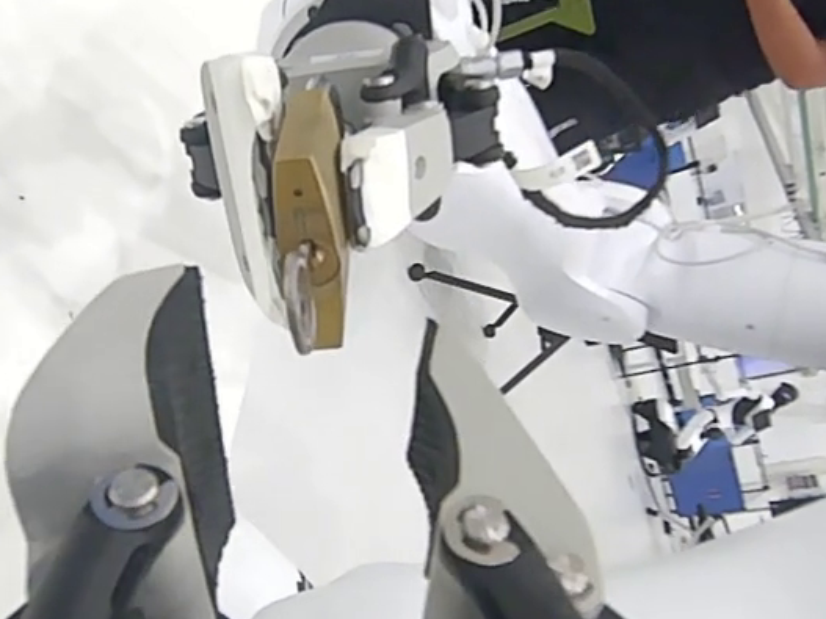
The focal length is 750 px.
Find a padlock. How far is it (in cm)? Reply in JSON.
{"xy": [306, 196], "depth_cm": 13.9}
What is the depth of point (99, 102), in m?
0.424
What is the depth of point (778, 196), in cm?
505.9
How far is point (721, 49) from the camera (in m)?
1.544
